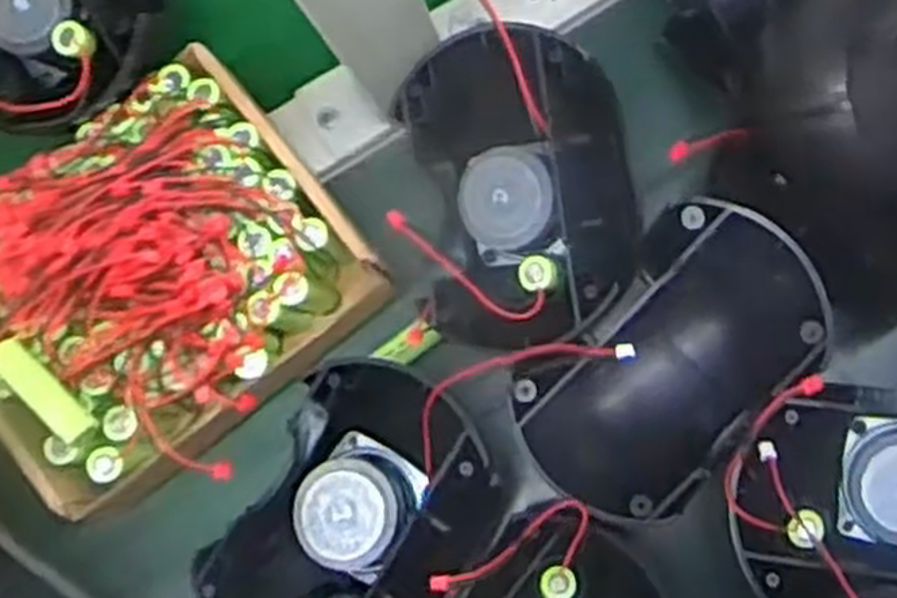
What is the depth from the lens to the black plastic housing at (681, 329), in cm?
44.7
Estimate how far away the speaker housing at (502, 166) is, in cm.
44.8
